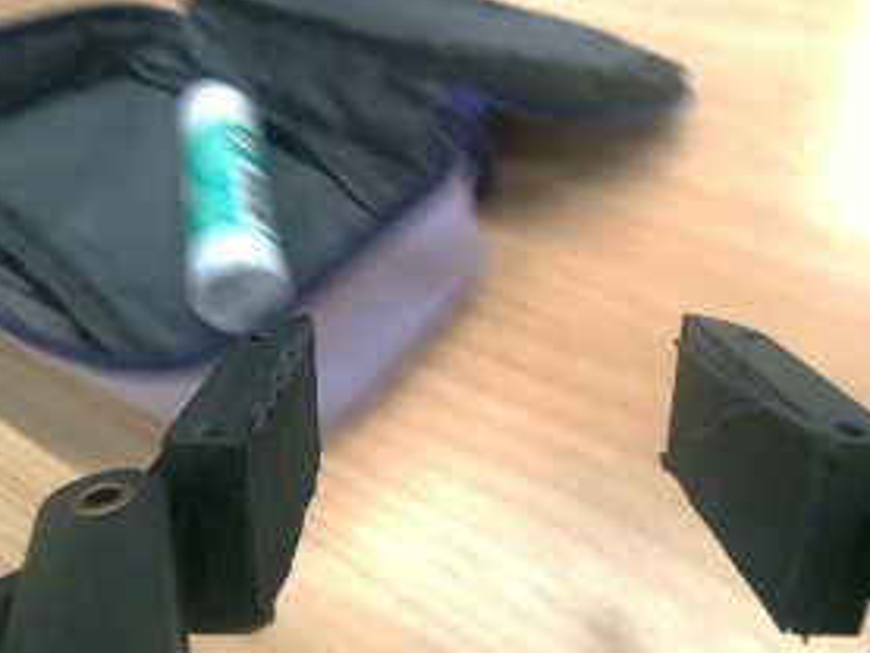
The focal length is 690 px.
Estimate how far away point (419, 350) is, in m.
0.189
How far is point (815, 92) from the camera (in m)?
0.253
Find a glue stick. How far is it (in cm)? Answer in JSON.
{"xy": [237, 274], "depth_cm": 17.6}
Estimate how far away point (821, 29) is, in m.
0.282
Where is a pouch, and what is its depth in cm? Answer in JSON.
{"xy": [17, 152], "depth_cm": 25.5}
